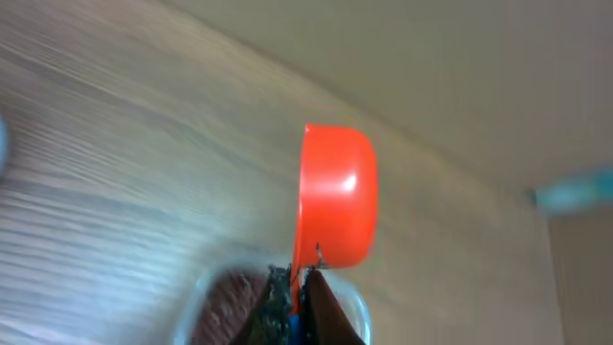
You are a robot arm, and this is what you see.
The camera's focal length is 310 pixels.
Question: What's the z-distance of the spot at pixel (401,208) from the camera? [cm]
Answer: 43.0 cm

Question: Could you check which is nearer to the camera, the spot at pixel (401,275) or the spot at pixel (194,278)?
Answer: The spot at pixel (194,278)

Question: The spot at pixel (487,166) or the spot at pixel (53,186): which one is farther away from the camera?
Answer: The spot at pixel (487,166)

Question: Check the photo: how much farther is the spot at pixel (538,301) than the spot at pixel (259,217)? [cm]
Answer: 12.4 cm

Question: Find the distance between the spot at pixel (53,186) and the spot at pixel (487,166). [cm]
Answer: 58.6 cm

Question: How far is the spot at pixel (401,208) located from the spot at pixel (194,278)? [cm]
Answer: 27.9 cm

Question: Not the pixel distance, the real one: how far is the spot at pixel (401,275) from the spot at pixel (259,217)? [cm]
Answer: 19.6 cm

